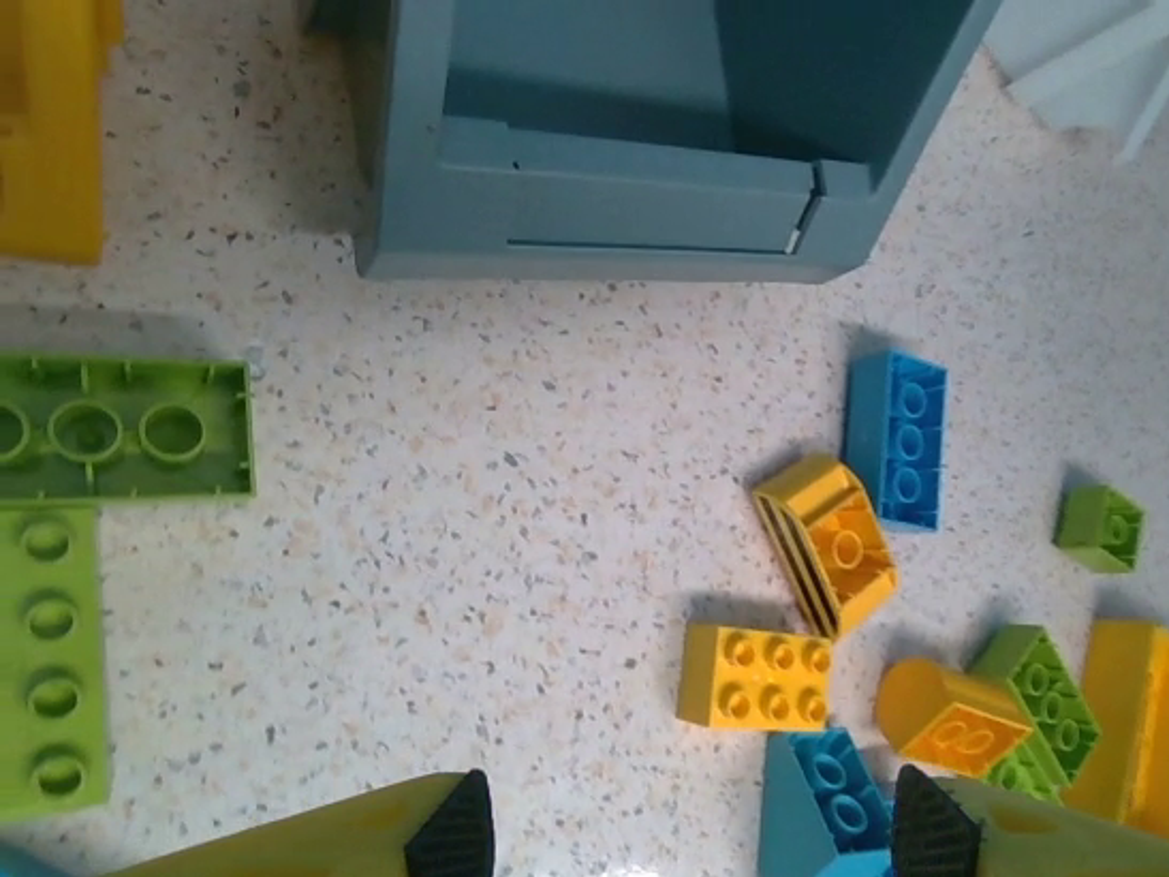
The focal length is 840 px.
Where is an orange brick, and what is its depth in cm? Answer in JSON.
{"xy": [753, 677], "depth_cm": 26.7}
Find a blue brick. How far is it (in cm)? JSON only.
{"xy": [898, 439], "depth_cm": 30.5}
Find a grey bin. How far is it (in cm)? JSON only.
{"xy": [622, 204], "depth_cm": 20.9}
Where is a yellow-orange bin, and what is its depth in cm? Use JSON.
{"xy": [43, 129], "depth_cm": 15.2}
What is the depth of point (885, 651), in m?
0.325
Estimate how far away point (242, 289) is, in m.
0.211
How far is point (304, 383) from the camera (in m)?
0.218
